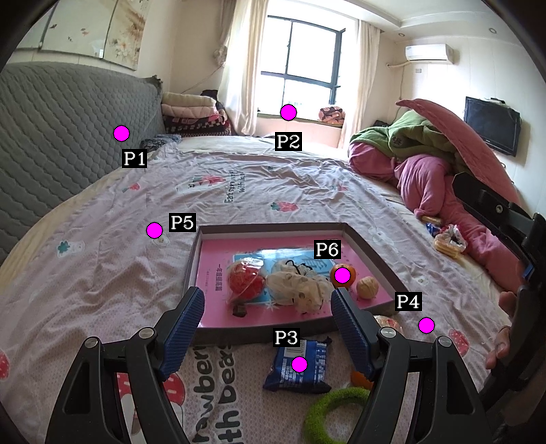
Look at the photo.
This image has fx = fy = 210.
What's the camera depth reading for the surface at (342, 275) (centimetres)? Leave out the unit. 29.0
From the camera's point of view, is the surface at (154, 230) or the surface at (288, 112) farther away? surface at (288, 112)
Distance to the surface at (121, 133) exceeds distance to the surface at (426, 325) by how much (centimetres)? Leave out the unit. 62.0
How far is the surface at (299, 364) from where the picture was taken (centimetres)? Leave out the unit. 18.0
